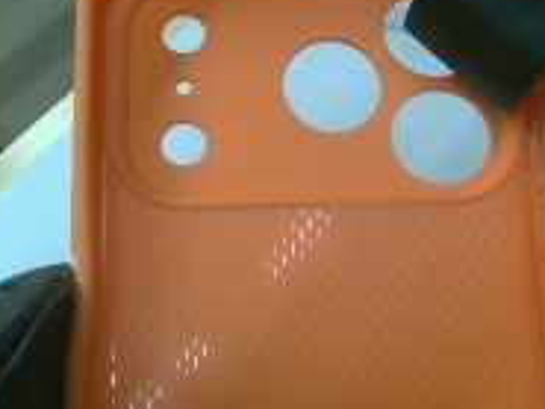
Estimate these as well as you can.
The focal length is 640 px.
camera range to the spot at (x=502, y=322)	0.09 meters
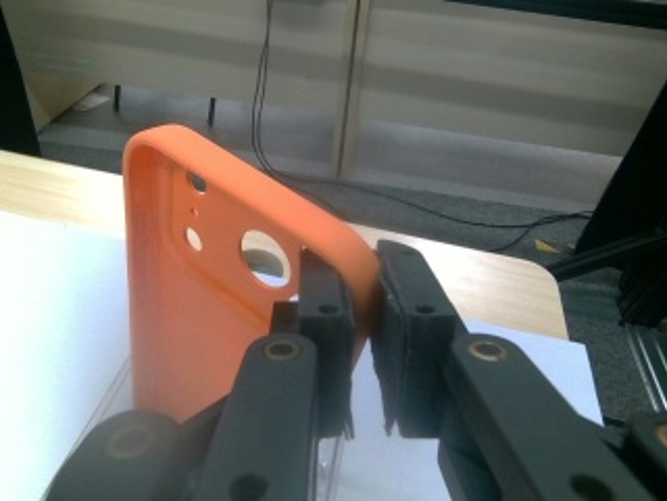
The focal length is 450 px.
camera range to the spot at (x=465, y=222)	1.54 meters
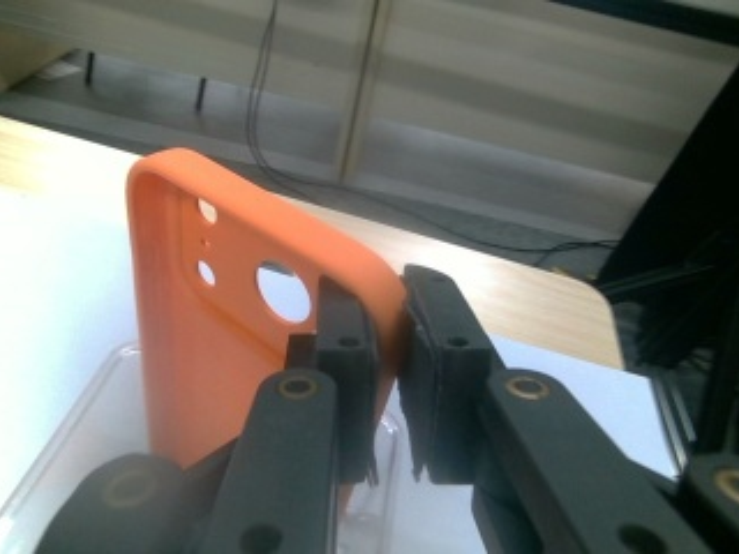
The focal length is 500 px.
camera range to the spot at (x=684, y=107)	1.29 meters
